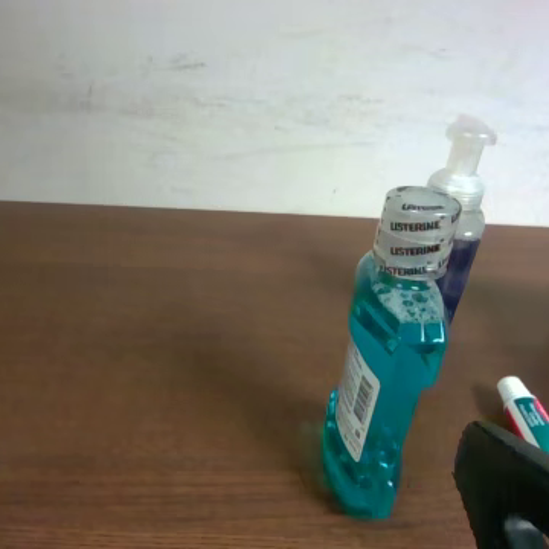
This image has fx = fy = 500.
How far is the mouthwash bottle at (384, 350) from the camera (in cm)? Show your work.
Physical span: about 3.9 cm
Endpoints: (350, 343), (440, 362)
Span in the image = sqrt((440 - 350)^2 + (362 - 343)^2) = 92 px
Depth = focal length * physical span / span in the image = 500 * 3.9 / 92 = 21.2 cm
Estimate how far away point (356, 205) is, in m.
0.628
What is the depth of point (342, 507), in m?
0.272
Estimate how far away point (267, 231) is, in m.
0.581
